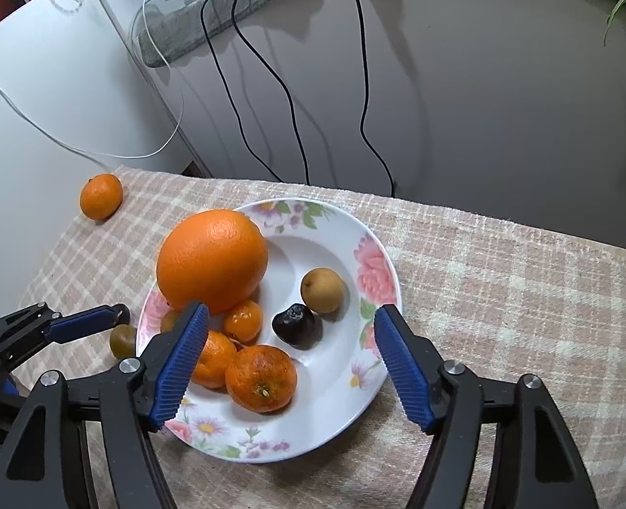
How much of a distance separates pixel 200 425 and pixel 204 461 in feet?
0.128

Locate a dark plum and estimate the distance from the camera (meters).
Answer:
(294, 325), 0.168 meters

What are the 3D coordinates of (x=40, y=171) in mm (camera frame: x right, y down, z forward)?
(-449, -128, 315)

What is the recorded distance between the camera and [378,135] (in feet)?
1.252

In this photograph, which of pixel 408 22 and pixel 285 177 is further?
pixel 285 177

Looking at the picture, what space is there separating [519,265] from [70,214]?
61.5 cm

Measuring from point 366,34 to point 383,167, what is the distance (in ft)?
0.681

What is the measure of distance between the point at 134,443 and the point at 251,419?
0.372 ft

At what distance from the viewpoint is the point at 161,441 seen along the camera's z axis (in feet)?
0.525

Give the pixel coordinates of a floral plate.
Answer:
(352,328)

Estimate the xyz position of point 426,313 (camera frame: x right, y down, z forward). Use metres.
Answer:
(0.072, 0.038, 0.174)

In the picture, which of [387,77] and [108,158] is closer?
[387,77]

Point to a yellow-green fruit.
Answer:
(123, 340)

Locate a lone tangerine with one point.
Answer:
(100, 196)

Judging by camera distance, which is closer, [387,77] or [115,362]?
[115,362]

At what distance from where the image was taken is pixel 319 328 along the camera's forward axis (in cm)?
18.0

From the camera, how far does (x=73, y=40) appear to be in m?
0.274

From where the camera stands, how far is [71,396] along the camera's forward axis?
54mm

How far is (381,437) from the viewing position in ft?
0.458

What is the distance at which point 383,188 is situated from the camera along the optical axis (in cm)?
46.4

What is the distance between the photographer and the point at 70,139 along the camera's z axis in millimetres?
350
